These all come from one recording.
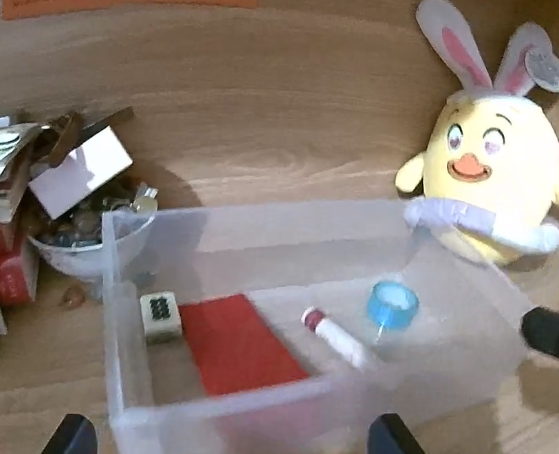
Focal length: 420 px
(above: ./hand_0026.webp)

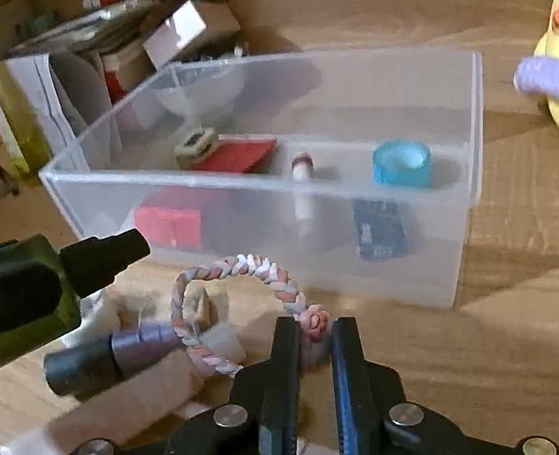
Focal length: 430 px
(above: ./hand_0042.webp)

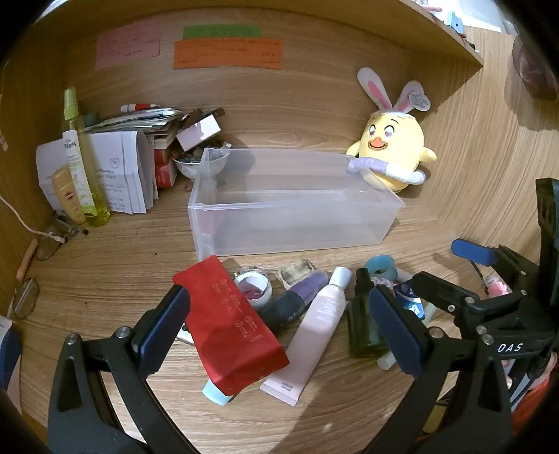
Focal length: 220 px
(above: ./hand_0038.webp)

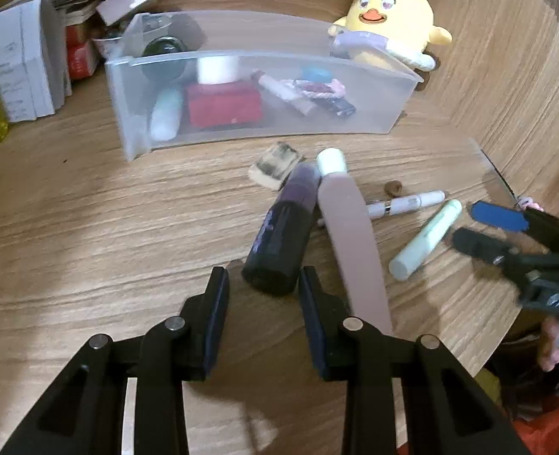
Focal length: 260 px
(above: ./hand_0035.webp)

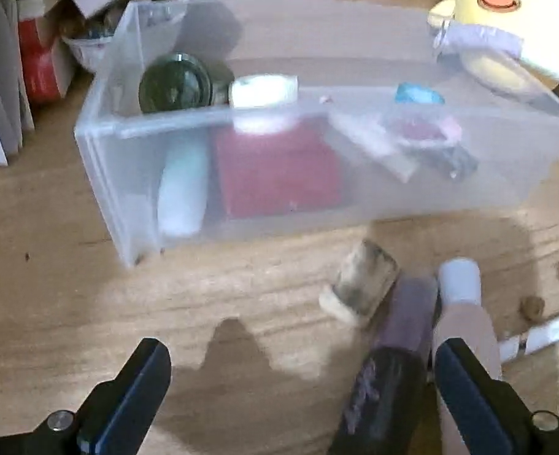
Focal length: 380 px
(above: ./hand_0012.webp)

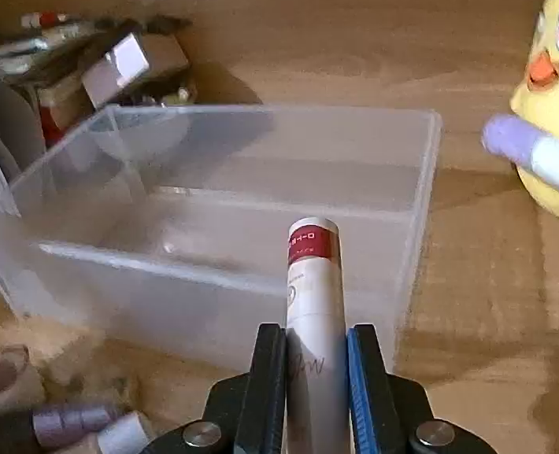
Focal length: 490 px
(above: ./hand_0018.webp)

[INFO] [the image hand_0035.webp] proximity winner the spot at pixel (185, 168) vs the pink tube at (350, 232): The pink tube at (350, 232).
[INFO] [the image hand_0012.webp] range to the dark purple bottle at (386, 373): 12 cm.
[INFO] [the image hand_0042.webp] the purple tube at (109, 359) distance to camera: 20 cm.
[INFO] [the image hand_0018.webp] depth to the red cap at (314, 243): 14 cm.
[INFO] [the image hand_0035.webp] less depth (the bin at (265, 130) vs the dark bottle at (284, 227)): The dark bottle.
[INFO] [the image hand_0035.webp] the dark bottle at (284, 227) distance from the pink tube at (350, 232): 4 cm.
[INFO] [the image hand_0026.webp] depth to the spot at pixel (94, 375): 24 cm.
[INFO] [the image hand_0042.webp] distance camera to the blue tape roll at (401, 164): 27 cm.
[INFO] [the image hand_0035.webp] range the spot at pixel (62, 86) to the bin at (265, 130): 23 cm.
